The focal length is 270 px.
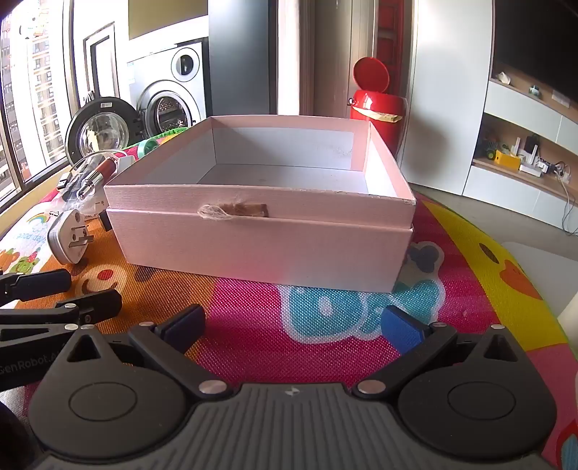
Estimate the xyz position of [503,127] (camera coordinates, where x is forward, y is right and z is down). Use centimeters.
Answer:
(125.8, 141.2, -78.3)

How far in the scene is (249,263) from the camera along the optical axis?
16.5cm

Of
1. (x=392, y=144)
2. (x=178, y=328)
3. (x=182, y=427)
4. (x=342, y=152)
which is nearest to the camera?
(x=182, y=427)

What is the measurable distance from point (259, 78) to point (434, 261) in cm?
115.0

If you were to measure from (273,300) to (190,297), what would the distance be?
0.055m

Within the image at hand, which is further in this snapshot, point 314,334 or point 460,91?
point 460,91

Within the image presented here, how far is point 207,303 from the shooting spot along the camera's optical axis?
163mm

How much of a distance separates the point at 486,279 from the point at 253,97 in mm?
1199

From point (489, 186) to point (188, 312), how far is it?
1808 mm

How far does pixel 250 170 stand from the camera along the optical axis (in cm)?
31.7

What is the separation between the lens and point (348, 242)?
14.5cm

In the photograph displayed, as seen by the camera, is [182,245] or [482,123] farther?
[482,123]

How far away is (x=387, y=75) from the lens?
1072 millimetres

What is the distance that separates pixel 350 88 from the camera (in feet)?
3.744

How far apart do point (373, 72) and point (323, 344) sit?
132.9 centimetres

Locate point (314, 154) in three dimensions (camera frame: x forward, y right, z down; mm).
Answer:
(313, 26, -109)

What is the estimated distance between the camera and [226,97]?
1.124 meters

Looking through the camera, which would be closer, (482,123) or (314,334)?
(314,334)

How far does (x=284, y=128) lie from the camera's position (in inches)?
11.73

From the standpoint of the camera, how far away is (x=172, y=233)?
158 millimetres

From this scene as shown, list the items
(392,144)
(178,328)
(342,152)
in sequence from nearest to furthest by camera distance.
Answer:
(178,328)
(342,152)
(392,144)

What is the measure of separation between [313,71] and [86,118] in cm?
127.2

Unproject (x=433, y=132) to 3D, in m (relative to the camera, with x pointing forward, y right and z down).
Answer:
(1.292, 0.804, -0.639)
